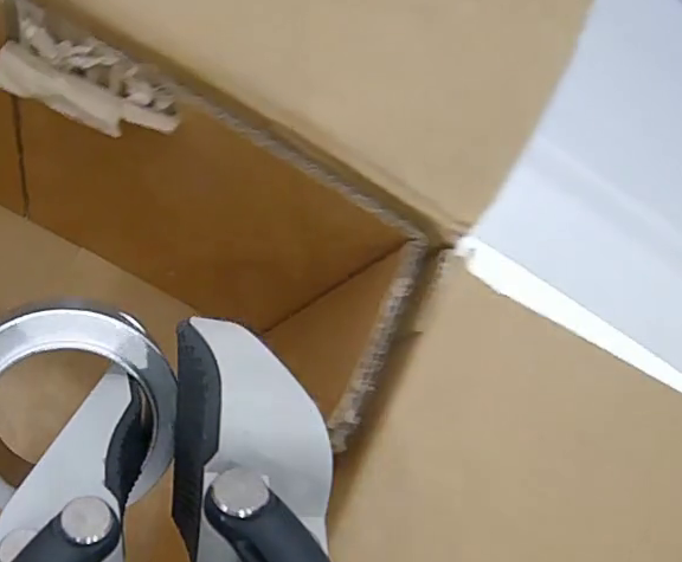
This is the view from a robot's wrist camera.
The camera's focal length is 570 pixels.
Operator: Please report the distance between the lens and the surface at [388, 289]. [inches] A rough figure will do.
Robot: 7 inches
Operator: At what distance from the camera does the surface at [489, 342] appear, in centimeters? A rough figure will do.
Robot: 19 centimeters
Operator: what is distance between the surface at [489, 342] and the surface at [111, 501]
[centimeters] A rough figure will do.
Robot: 13 centimeters
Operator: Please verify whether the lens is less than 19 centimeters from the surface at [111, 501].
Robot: yes
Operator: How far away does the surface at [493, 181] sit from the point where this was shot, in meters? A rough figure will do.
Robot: 0.19 meters
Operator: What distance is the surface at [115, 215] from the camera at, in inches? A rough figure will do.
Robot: 10 inches
